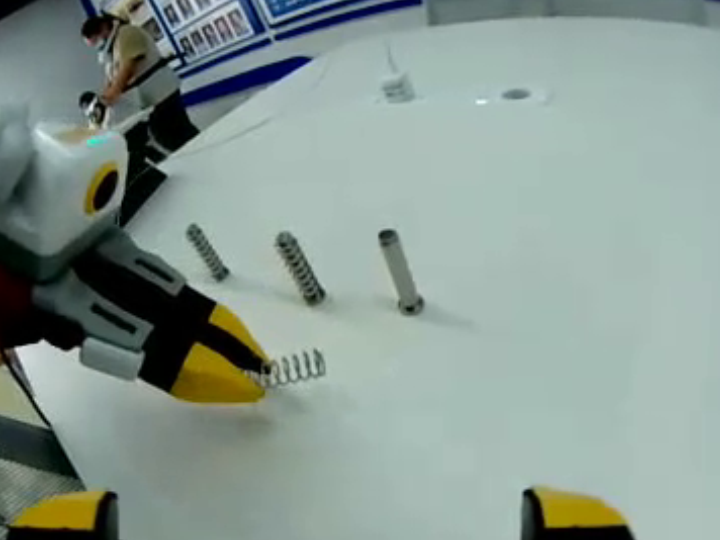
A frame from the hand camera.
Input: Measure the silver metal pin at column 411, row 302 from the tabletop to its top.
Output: ~2.2 in
